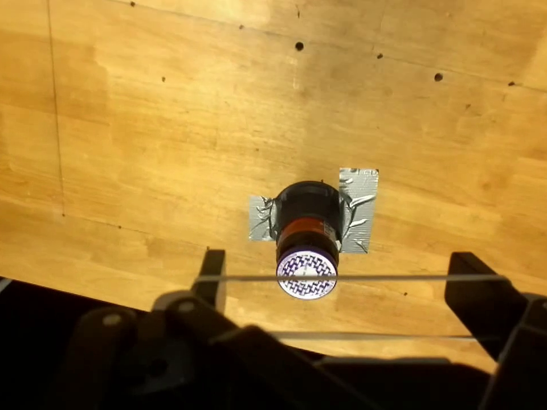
depth of the spot at pixel (191, 240)	61 centimetres
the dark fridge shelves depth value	not visible
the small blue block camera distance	small blue block not found
nearest to cam (the spot at pixel (314, 318)|the patterned lid)	the patterned lid
